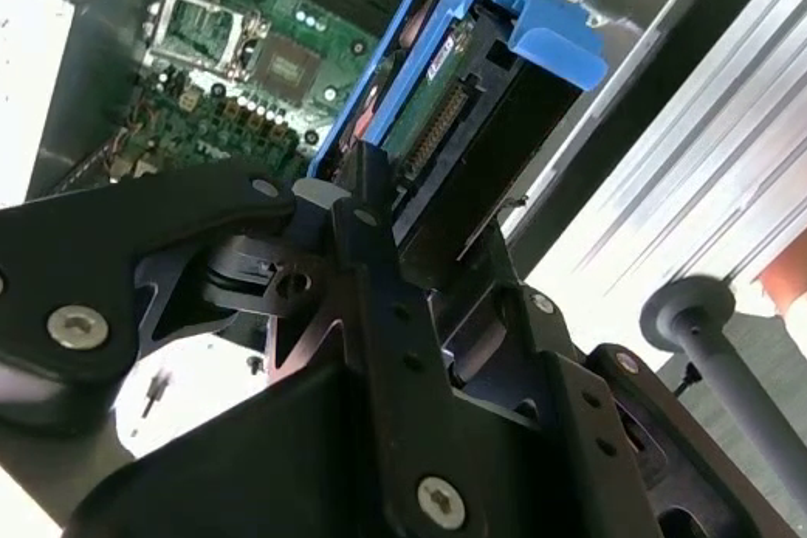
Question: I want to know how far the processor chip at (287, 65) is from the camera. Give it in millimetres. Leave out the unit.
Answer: 429

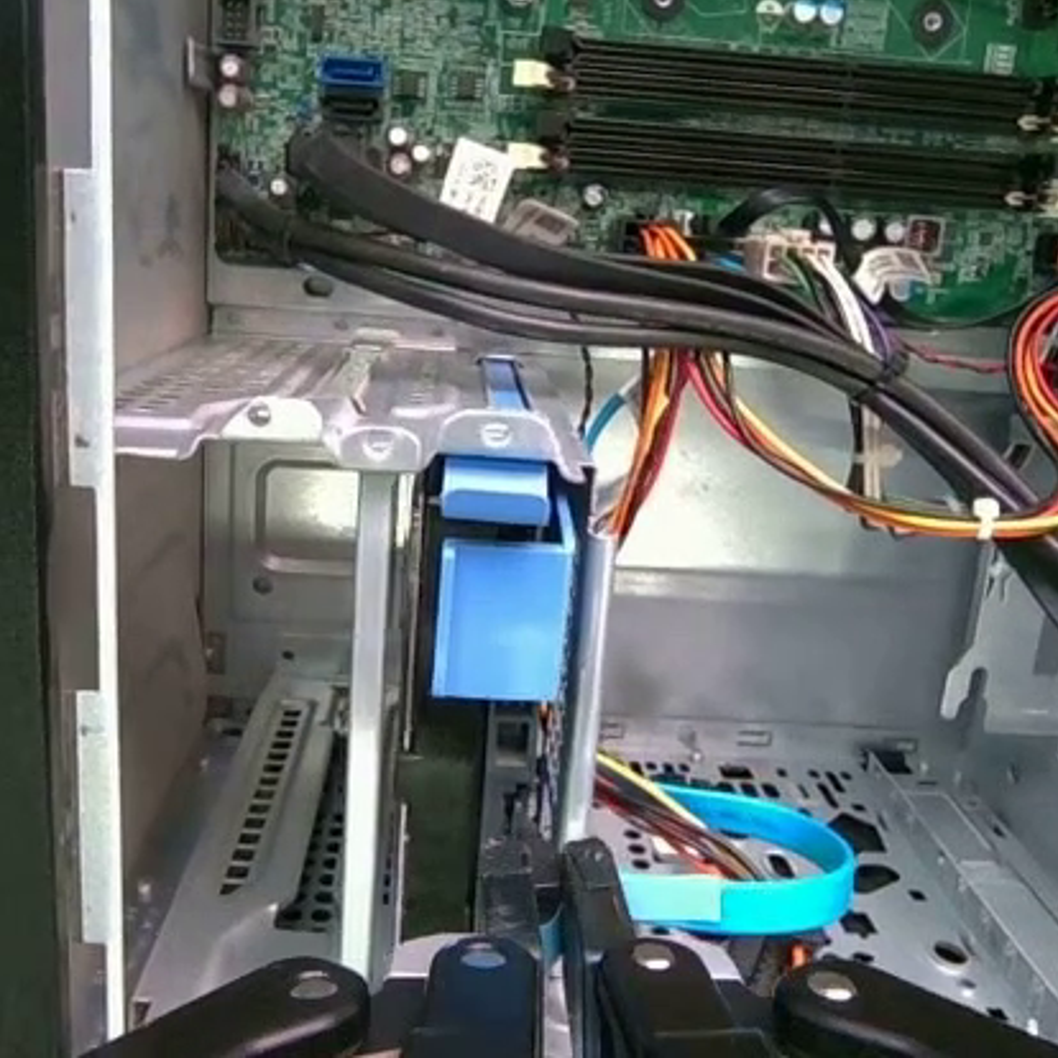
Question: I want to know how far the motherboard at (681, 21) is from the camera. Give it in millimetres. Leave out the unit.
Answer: 275

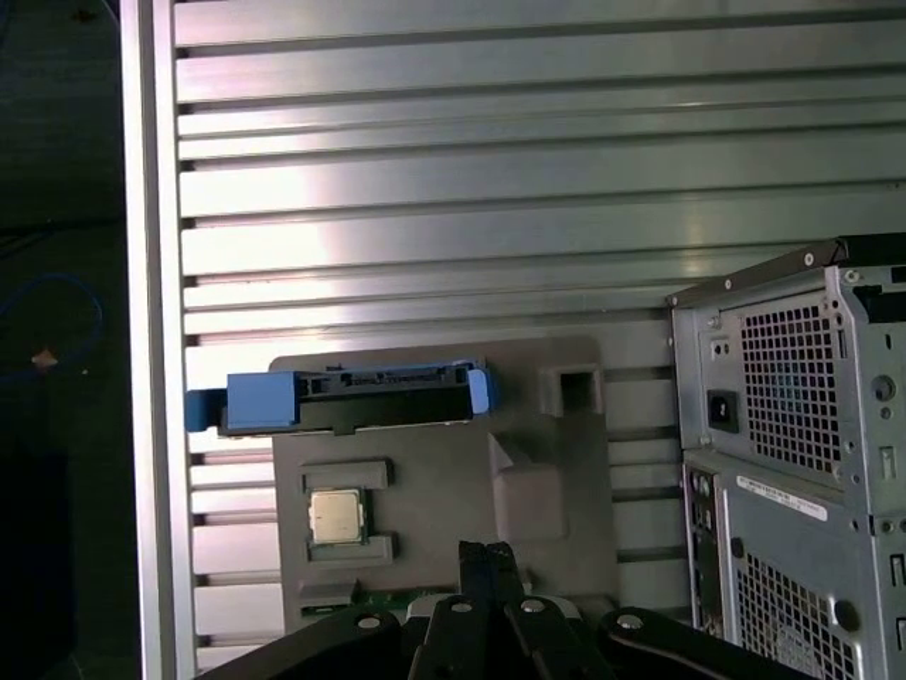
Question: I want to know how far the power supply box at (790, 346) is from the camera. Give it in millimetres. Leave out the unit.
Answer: 260

